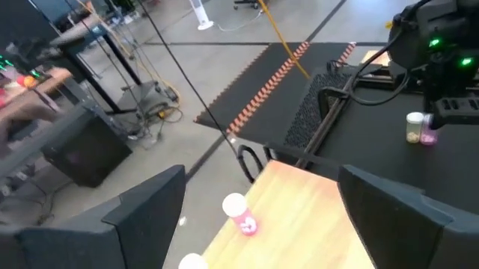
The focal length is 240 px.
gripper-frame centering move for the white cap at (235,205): 0.017 m to the left, 0.110 m down.
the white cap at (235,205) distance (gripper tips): 0.173 m.
